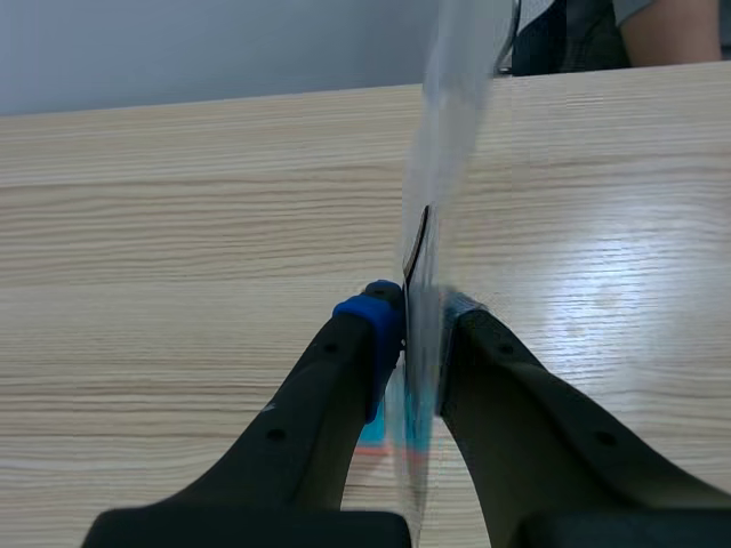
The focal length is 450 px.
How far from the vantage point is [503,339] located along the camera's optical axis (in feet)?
0.327

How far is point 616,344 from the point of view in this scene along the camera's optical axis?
8.66 inches

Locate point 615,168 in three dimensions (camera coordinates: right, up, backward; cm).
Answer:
(14.7, 6.9, -26.6)

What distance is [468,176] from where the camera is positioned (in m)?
0.276

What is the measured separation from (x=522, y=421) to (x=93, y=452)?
0.227 meters

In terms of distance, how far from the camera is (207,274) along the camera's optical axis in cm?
26.3

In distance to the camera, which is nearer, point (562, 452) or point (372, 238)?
point (562, 452)

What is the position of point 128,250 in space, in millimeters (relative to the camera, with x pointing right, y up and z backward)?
(-150, 20, -278)

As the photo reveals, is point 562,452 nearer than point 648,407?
Yes

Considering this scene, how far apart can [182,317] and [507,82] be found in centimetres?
26.3

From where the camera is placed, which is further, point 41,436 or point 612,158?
point 612,158

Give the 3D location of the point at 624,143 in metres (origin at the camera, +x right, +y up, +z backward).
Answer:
(0.157, 0.086, -0.274)

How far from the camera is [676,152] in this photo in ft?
0.874

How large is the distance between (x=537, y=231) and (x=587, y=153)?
0.219ft

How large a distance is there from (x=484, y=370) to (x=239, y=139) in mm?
273

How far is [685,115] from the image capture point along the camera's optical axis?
27.8cm

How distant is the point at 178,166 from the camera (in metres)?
0.307

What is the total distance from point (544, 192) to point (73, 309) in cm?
28.7

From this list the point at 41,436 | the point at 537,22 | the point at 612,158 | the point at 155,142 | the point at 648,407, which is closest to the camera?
the point at 648,407

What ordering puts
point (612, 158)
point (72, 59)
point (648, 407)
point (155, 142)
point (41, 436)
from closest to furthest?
1. point (648, 407)
2. point (41, 436)
3. point (612, 158)
4. point (155, 142)
5. point (72, 59)

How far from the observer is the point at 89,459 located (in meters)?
0.221

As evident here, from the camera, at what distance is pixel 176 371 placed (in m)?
0.238

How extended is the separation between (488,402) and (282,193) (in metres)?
0.224
